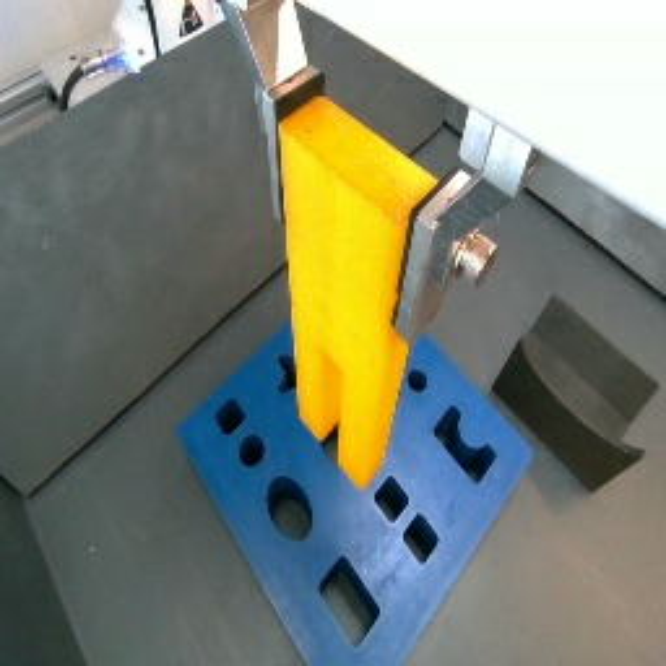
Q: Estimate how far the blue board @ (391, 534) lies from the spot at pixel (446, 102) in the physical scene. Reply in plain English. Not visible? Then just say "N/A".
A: As the crow flies, the spot at pixel (446, 102) to the blue board @ (391, 534) is 48.4cm.
